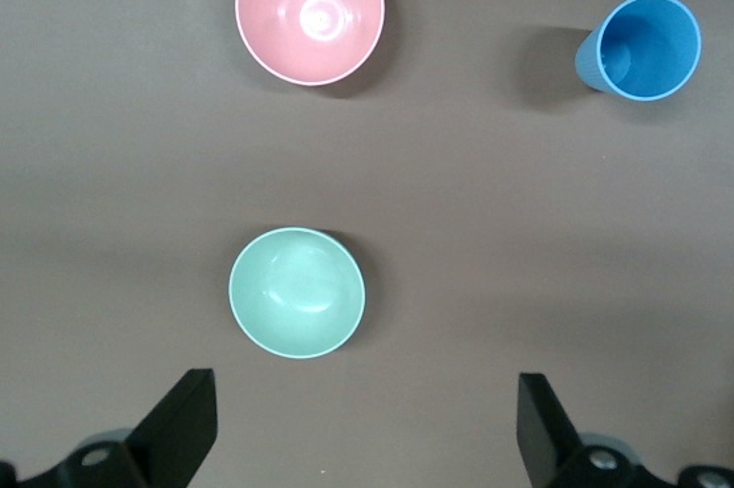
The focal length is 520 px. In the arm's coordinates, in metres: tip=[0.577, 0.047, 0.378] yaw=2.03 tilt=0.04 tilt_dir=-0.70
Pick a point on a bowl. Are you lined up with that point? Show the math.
Bowl: pixel (309, 5)
Spot straight below the gripper: (406, 204)
Gap right in the image ≈ -0.094 m
Gap up in the image ≈ 0.203 m
Image right, in the arm's axes = (cos(yaw), sin(yaw)) = (cos(2.03), sin(2.03)) = (-0.443, 0.896)
Image up, in the arm's axes = (-sin(yaw), cos(yaw)) = (-0.896, -0.443)
Move = gap right * image right + gap up * image up = -0.094 * (-0.443, 0.896) + 0.203 * (-0.896, -0.443) = (-0.140, -0.174) m
Target = tip + move = (0.577, 0.047) + (-0.140, -0.174) = (0.437, -0.127) m
Length of the move = sqrt((-0.140)^2 + (-0.174)^2) = 0.223 m
Lined up (within 0.02 m)? 0.223 >= 0.02, so no
